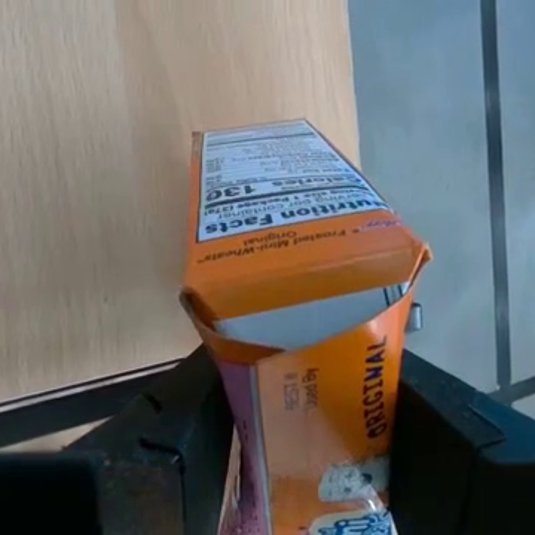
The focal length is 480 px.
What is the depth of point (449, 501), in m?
0.064
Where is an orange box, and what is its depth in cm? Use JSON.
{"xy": [308, 259], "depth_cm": 7.0}
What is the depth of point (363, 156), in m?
1.444
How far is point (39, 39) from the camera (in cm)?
16.9
